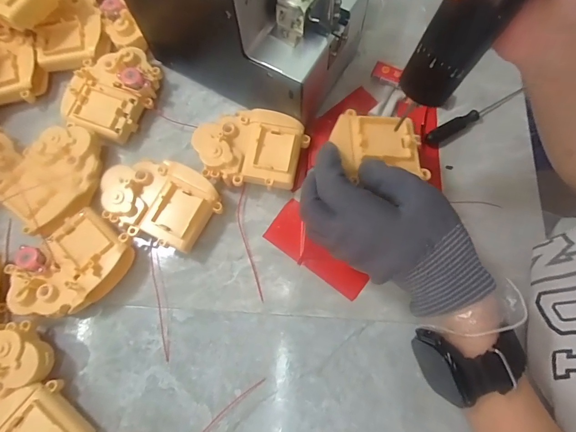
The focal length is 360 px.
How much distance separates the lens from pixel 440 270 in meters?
0.224

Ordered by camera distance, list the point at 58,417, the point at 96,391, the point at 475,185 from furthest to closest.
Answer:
1. the point at 475,185
2. the point at 96,391
3. the point at 58,417

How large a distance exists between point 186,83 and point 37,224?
0.200 meters

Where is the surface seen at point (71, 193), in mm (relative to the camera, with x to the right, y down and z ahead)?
(-195, -21, 322)

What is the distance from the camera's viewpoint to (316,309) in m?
0.312

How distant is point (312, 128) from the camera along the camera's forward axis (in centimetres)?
35.3

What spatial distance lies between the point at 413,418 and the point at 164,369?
0.208 meters

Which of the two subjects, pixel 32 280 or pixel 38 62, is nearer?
pixel 32 280

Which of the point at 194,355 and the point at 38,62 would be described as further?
the point at 38,62

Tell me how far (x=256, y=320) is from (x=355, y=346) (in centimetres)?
8.7

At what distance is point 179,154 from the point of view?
366 mm

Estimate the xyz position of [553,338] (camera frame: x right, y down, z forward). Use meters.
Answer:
(0.203, 0.094, 0.273)

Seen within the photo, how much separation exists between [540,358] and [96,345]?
36.4 centimetres

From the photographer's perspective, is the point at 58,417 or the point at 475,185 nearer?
the point at 58,417

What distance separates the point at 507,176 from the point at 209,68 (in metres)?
0.319

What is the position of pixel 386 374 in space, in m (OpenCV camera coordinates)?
(0.082, 0.130, 0.294)

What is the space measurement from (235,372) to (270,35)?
0.284m

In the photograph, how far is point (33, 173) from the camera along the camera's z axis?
1.075 ft

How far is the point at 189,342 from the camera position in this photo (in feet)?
1.009

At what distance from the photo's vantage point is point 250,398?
29.2cm

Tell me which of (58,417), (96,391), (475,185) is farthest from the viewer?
(475,185)

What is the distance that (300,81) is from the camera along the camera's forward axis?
0.288 m

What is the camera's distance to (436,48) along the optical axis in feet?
0.677
